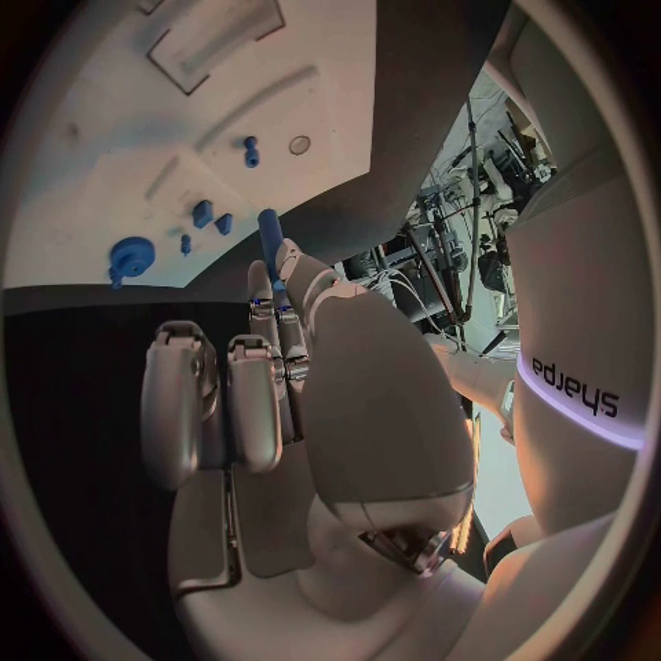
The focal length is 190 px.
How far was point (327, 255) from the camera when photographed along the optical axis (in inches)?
21.58

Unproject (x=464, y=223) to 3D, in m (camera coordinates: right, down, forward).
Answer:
(2.033, -1.245, 2.089)

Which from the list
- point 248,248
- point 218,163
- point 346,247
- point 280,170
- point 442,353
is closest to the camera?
point 218,163

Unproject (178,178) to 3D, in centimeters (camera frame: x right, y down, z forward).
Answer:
(-13.8, -11.3, 11.7)

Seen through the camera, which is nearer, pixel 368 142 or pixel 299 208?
pixel 368 142

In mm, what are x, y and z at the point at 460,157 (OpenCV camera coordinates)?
(1384, -1419, 1280)

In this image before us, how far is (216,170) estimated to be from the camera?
135 mm

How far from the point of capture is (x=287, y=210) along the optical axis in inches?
10.28

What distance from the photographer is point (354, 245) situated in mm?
567

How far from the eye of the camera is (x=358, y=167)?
0.735 ft

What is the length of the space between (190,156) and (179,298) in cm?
34.5

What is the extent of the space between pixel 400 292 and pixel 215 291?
50.03 inches

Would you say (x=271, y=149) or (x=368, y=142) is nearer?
(x=271, y=149)

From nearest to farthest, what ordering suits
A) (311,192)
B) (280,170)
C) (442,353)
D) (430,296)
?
(280,170) < (311,192) < (442,353) < (430,296)

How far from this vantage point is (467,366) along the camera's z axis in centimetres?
37.4

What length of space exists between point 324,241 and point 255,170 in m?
0.30

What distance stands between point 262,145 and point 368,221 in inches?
13.32

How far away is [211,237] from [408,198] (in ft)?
1.33

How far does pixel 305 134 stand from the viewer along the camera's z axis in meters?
0.14

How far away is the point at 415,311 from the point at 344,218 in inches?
43.71

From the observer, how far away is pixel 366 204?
341 mm

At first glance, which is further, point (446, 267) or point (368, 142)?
point (446, 267)

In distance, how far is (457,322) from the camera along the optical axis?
608mm
